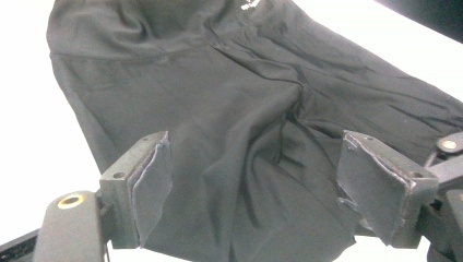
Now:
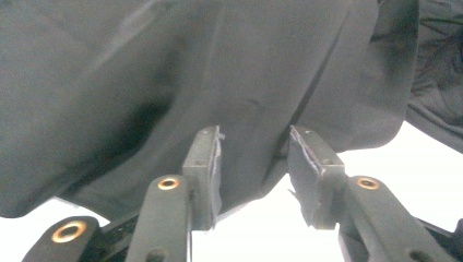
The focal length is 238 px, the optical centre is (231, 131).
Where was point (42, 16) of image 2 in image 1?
[160, 86]
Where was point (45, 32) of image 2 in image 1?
[161, 97]
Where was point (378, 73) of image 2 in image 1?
hidden
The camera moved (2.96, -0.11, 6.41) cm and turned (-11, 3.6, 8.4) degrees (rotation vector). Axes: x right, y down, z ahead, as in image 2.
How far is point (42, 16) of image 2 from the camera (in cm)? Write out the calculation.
In image 1: (160, 86)
Lens distortion: small
With the camera's turn undone = (160, 86) rotated by (11, -3.6, -8.4) degrees = (129, 48)
Parallax in x = 129 - 42 = 87 px
Pixels from centre = 129 - 231 = -102 px
Depth = (focal length · move right - pixels from centre · move ahead) / parallax = (238 · 2.96 - (-102) · 6.41) / 87 = (704.48 - (-653.82)) / 87 = 1358.3 / 87 = 15.6 cm
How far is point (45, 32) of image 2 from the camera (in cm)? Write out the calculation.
In image 1: (161, 97)
Lens distortion: small
With the camera's turn undone = (161, 97) rotated by (11, -3.6, -8.4) degrees = (133, 60)
Parallax in x = 133 - 45 = 88 px
Pixels from centre = 133 - 231 = -98 px
Depth = (focal length · move right - pixels from centre · move ahead) / parallax = (238 · 2.96 - (-98) · 6.41) / 88 = (704.48 - (-628.18)) / 88 = 1332.66 / 88 = 15.1 cm
